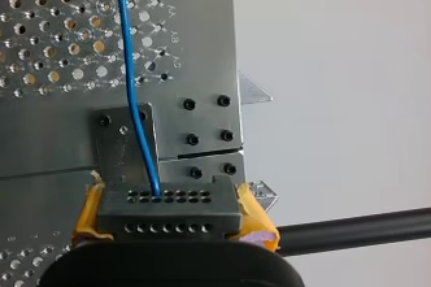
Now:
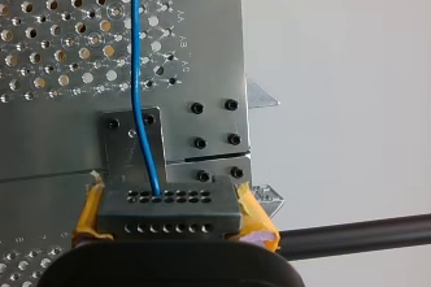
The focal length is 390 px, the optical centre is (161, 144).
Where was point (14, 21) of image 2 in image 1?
[3, 17]
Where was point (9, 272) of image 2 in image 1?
[1, 271]
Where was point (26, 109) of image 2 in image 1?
[17, 107]
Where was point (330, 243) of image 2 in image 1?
[324, 238]
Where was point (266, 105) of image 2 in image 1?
[259, 101]
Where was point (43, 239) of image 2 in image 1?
[35, 238]
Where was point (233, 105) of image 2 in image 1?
[225, 101]
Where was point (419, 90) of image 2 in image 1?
[412, 84]
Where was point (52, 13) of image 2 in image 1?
[41, 9]
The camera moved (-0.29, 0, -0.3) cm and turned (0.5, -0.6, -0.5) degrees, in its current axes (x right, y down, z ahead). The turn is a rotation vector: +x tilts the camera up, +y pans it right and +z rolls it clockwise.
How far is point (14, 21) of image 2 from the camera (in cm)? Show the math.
In image 1: (3, 17)
Lens distortion: small
Corrected for the turn = (3, 17) rotated by (-0.5, 0.6, 0.5) degrees = (9, 20)
Disparity in x = 9 - 14 = -5 px, too small to triangulate
Depth by eye ≈ 31.8 cm
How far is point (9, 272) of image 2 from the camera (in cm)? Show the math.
In image 1: (1, 271)
Lens distortion: small
Corrected for the turn = (1, 271) rotated by (-0.5, 0.6, 0.5) degrees = (4, 273)
Disparity in x = 4 - 9 = -5 px, too small to triangulate
Depth by eye ≈ 35.5 cm
